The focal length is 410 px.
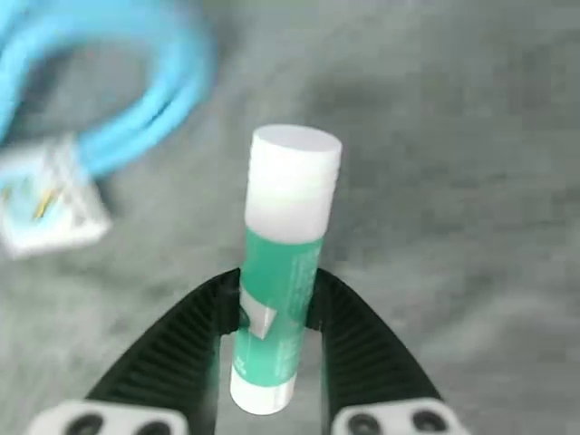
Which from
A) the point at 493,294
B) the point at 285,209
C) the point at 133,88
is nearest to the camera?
the point at 285,209

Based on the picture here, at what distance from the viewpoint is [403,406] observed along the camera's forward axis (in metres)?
0.08

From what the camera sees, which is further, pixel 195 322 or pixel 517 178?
pixel 517 178

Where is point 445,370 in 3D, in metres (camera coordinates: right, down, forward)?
(0.056, 0.058, 0.155)

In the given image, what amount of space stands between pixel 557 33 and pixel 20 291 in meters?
0.19

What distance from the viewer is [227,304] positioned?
11.2cm

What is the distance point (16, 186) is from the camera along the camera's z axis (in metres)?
0.13

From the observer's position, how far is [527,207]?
0.431ft

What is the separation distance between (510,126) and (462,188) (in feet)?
0.07

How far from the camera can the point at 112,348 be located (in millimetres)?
156

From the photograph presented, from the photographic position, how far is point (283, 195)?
97 millimetres

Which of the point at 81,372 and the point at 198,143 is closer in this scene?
the point at 198,143

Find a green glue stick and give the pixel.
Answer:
(285, 208)

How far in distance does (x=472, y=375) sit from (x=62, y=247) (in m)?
0.16

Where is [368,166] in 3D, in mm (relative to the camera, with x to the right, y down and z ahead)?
(22, -16, 128)

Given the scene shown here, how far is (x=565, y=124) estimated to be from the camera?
4.78 inches

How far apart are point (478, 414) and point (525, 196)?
0.299ft

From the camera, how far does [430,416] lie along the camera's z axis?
7.6 cm
